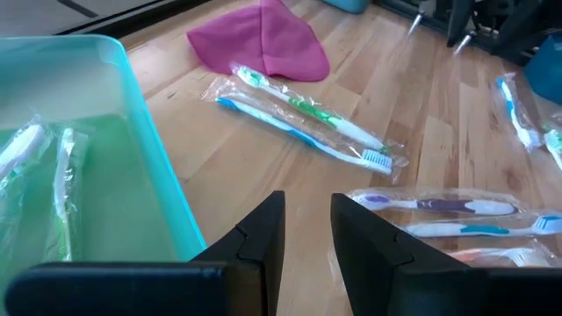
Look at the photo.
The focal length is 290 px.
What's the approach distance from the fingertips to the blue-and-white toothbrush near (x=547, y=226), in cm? About 13.4 cm.
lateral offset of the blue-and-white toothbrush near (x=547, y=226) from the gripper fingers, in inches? Right by 9.5 in.
